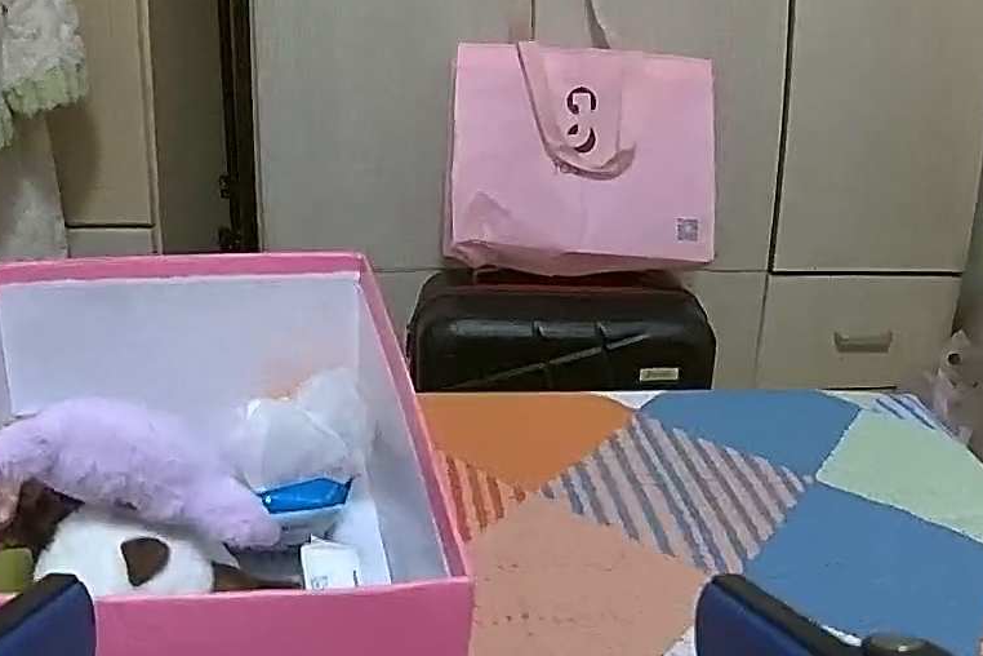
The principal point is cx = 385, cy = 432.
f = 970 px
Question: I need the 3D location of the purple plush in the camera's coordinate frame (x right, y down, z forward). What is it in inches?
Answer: (-3.7, 1.2, 12.2)

